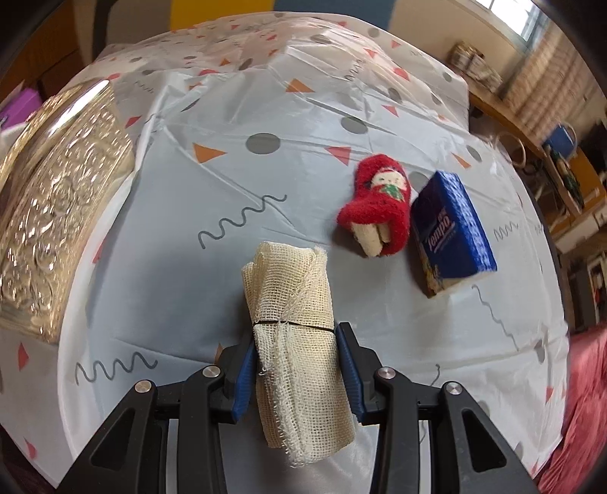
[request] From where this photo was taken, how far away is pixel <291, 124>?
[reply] 199 mm
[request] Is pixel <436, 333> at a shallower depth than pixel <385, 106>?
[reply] yes
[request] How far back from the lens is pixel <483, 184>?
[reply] 216 mm
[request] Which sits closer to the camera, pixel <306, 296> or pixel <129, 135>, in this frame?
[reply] pixel <306, 296>
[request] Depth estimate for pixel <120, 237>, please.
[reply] 135 mm
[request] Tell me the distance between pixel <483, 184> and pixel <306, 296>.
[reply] 284 mm
